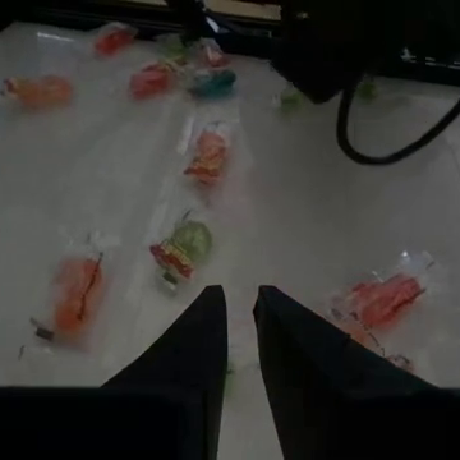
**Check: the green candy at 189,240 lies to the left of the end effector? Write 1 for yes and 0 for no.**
1

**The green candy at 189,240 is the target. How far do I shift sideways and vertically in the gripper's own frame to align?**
left: 2.0cm, down: 3.7cm

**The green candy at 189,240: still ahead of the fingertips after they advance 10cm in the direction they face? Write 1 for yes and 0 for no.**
1

